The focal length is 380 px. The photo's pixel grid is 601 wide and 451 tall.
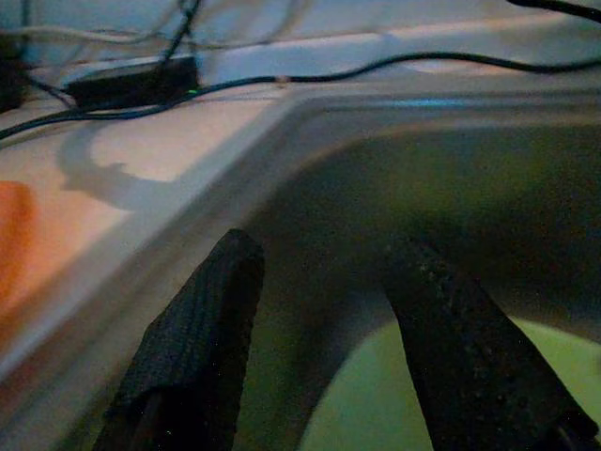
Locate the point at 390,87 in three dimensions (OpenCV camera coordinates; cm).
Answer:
(7.7, -10.9, 29.9)

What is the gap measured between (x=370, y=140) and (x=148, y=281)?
163 millimetres

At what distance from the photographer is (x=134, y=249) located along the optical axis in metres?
0.177

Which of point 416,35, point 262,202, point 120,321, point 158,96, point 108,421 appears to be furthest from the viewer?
point 158,96

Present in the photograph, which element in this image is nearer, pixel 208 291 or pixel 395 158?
pixel 208 291

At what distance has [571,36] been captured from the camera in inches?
10.27

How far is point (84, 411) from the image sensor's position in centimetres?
11.2

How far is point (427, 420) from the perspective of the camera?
7.7 cm

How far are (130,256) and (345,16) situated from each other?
0.270 metres

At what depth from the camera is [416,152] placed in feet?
0.817

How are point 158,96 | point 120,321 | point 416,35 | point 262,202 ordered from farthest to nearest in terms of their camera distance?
point 158,96, point 416,35, point 262,202, point 120,321

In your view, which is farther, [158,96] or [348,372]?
[158,96]

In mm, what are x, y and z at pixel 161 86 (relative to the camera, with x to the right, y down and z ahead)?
(-130, -134, 367)

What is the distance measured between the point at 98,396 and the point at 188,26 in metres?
0.308

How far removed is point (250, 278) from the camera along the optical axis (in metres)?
0.090

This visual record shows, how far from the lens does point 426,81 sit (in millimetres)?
298

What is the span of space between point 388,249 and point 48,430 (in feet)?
0.357

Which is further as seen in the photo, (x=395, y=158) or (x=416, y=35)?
(x=416, y=35)

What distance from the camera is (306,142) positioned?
0.813ft

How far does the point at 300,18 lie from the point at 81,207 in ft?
0.801

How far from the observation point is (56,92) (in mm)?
437

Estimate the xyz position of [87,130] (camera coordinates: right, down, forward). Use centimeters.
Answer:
(-19.1, -8.7, 34.8)

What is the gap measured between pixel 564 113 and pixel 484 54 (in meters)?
0.088
